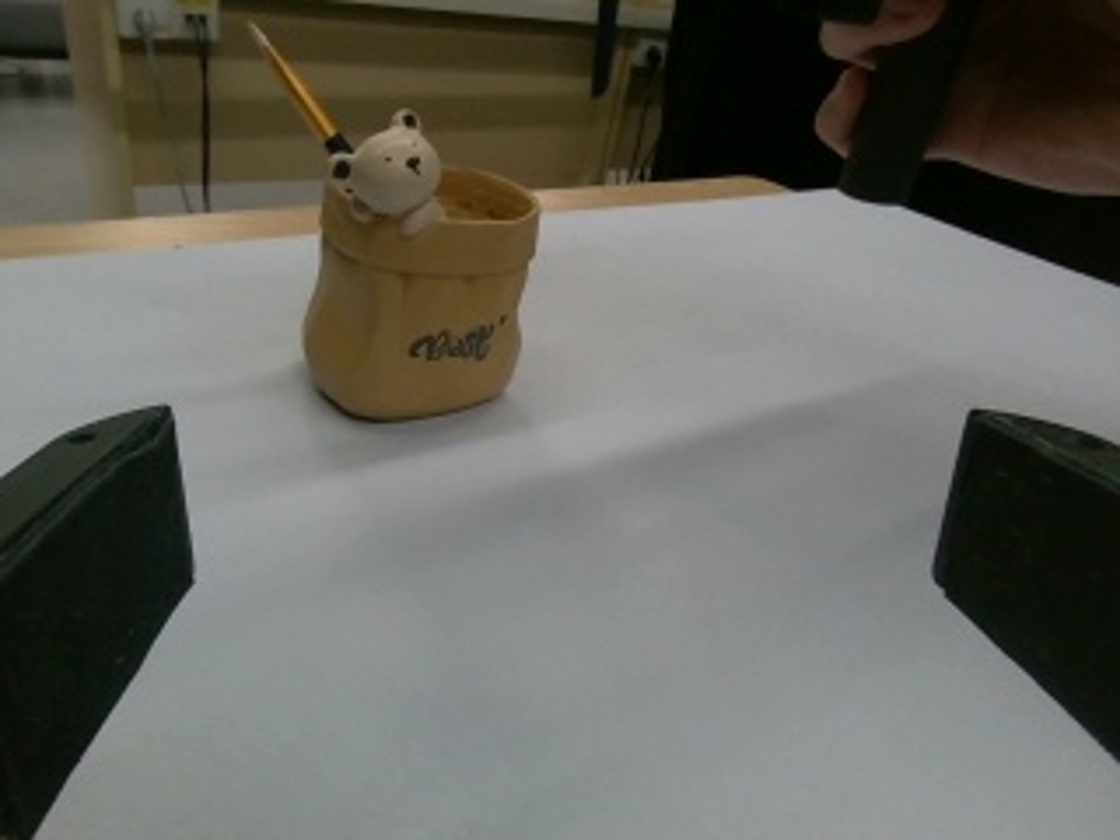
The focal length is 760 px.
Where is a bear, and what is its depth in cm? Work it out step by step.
Position in the image: (386, 173)
Edge pixels: (368, 138), (426, 230)
Apparent span = √((426 − 368)² + (230 − 138)²) = 109 px
Actual span ≈ 3.2 cm
Distance from the camera = focal length × actual span / apparent span = 760 × 3.2 / 109 = 22.3 cm
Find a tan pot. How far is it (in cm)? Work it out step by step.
Position in the image: (414, 306)
Edge pixels: (319, 279), (516, 309)
Apparent span = √((516 − 319)² + (309 − 279)²) = 199 px
Actual span ≈ 7.1 cm
Distance from the camera = focal length × actual span / apparent span = 760 × 7.1 / 199 = 27.1 cm
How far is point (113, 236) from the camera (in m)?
0.443
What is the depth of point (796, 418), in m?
0.325
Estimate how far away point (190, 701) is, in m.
0.176
